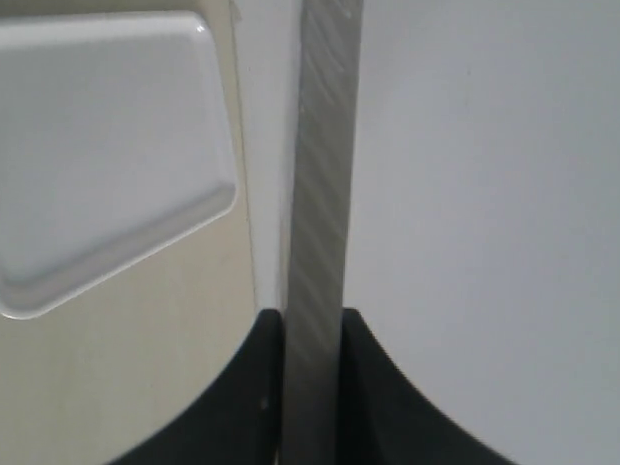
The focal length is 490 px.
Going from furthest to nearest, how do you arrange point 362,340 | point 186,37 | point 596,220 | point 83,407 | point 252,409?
1. point 186,37
2. point 83,407
3. point 596,220
4. point 362,340
5. point 252,409

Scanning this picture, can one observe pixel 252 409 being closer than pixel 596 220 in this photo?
Yes

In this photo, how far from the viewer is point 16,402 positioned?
365mm

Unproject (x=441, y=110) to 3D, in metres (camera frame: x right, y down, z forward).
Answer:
(0.111, -0.103, 0.414)

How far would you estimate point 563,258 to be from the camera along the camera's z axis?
388mm

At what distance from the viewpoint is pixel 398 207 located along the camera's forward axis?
46.3 centimetres

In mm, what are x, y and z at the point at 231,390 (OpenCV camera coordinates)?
(-13, 26, 82)

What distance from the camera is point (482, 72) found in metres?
0.39

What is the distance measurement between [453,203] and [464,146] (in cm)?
5.0

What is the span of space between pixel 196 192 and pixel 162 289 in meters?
0.10

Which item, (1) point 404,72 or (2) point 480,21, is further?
(1) point 404,72

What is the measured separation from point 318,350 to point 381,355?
0.01m

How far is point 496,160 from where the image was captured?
1.307 ft

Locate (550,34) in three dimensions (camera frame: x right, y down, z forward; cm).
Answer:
(17.4, -14.3, 35.4)

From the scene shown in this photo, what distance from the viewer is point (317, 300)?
0.303ft

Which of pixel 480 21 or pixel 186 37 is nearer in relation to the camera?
pixel 480 21

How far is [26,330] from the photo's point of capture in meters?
0.37

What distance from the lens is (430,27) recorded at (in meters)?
0.40

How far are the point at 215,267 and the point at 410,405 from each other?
47.6cm

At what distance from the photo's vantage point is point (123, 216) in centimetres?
42.5

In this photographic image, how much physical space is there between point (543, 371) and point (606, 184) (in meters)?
0.16

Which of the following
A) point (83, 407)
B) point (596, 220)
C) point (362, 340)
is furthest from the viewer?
point (83, 407)

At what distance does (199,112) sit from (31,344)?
25.4 cm
